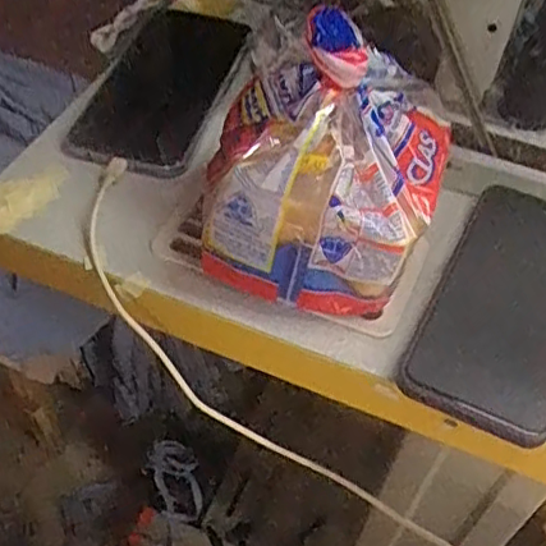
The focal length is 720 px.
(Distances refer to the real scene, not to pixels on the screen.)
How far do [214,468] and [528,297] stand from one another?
0.713m

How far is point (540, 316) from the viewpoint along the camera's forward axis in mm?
390

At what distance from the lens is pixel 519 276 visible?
406 mm

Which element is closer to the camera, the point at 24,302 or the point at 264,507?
the point at 24,302

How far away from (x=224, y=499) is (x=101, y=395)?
9.10 inches

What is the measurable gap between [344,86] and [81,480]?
88.8 cm

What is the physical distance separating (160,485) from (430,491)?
453 millimetres

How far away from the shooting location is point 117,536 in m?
0.980

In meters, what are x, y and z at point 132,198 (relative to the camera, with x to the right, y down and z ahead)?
(-0.085, -0.045, 0.439)

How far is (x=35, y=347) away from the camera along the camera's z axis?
0.766 metres

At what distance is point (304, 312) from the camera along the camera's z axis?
386 millimetres

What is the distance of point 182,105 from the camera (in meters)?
0.554

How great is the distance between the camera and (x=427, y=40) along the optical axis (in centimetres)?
48.0

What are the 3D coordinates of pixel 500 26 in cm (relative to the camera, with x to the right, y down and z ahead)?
(14.8, -16.0, 48.4)

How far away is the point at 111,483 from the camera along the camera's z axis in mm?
1052

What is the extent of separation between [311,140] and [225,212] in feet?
0.186

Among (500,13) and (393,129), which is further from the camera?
(500,13)

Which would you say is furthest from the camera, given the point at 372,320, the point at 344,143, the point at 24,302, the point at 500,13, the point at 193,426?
the point at 193,426

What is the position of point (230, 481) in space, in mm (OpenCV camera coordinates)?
(-61, 301, 1024)

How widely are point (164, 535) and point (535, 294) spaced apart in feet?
2.386

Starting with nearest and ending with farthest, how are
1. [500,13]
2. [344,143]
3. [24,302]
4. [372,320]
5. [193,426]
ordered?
[344,143]
[372,320]
[500,13]
[24,302]
[193,426]

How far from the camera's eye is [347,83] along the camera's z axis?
36.2cm
